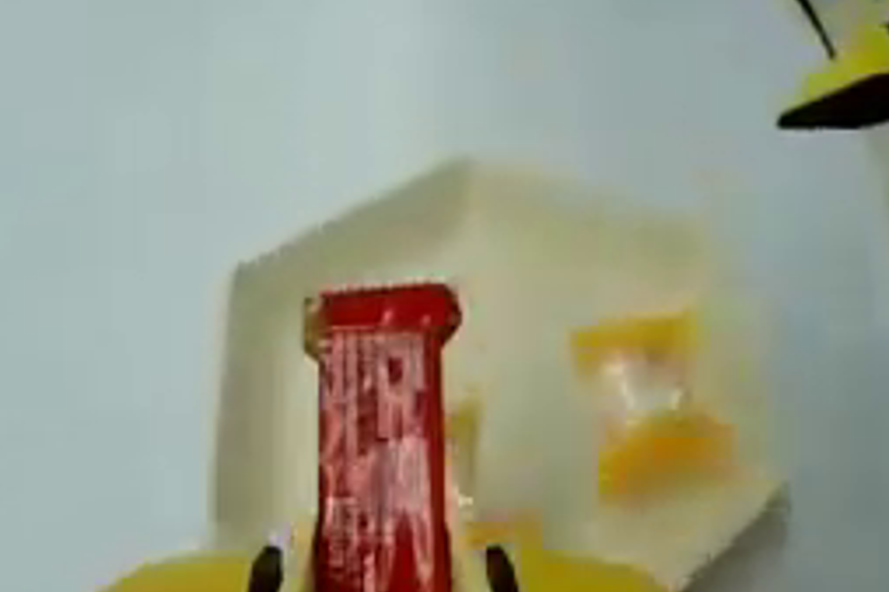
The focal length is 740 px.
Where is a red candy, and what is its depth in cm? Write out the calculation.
Location: (376, 338)
Edges: (320, 474), (442, 474)
Size in pixels = 442 − 320 = 122 px
True size ≈ 2.4 cm
Distance from the camera = focal length × true size ÷ size in pixels = 740 × 2.4 ÷ 122 = 14.6 cm
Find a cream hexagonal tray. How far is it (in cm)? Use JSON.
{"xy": [540, 257], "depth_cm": 32.3}
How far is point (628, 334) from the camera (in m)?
0.275
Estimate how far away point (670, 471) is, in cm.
24.2
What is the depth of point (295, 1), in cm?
49.8
